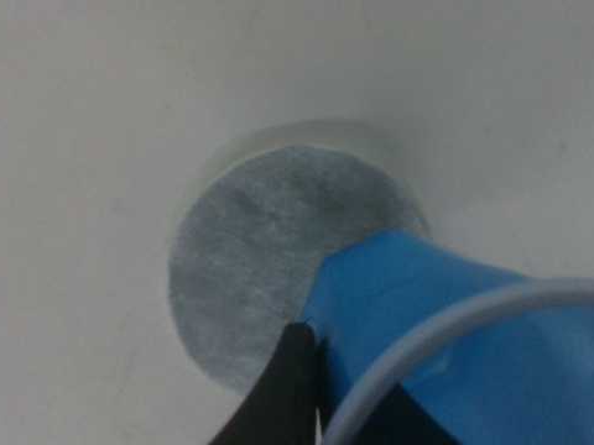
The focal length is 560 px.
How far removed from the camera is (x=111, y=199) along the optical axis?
178 mm

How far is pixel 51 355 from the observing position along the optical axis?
18.3 centimetres

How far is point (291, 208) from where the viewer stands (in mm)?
181

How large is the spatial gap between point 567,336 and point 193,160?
0.139 meters

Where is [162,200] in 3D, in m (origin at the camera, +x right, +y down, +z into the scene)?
(-0.043, -0.007, 0.180)

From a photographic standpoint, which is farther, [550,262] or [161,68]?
[550,262]

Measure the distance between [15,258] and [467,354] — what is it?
0.146m

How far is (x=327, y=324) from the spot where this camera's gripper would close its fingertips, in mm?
53

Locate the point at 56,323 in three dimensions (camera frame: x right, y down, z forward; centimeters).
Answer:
(-7.7, 3.2, 18.2)

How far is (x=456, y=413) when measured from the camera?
0.567 feet

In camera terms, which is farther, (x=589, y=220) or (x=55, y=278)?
(x=589, y=220)

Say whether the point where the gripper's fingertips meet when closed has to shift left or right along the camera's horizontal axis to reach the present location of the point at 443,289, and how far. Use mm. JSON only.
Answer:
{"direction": "right", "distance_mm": 42}

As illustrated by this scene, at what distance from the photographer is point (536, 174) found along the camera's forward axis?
19.4 centimetres

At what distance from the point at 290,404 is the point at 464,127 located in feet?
0.440

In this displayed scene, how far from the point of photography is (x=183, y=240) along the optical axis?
0.179 meters

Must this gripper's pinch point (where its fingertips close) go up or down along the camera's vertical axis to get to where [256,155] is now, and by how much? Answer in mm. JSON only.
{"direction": "up", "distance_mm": 51}

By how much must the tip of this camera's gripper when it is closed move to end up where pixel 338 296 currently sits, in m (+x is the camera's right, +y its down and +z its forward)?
(0.007, -0.006, 0.060)

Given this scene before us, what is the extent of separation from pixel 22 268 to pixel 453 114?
0.485 feet

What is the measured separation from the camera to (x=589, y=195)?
199 millimetres

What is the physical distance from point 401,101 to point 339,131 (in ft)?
0.075

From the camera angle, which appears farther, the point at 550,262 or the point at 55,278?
the point at 550,262

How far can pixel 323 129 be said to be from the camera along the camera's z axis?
183mm

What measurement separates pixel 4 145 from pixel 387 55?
0.122 m

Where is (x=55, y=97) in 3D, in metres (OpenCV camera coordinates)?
(-0.073, -0.038, 0.172)

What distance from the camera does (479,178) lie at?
19.2cm
